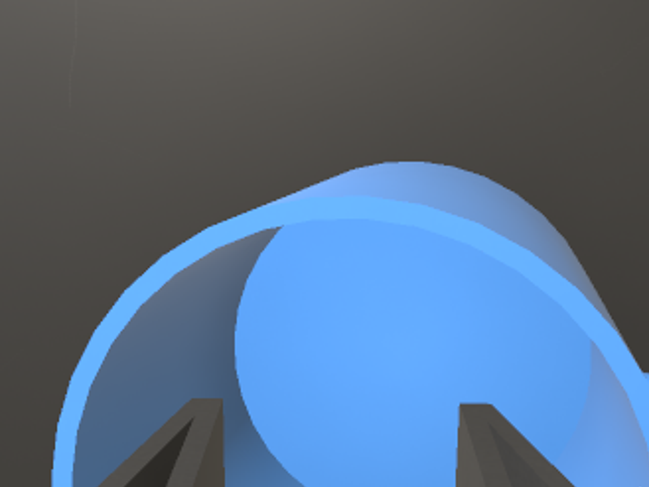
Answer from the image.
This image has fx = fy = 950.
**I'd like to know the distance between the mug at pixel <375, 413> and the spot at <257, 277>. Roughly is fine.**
Somewhere around 4 centimetres.

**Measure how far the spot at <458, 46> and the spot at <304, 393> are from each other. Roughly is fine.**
~9 centimetres

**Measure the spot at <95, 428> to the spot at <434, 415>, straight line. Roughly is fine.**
~9 centimetres

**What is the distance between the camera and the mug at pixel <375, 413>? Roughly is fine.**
Looks like 22 centimetres.

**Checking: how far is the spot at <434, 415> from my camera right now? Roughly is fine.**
The depth is 22 centimetres.

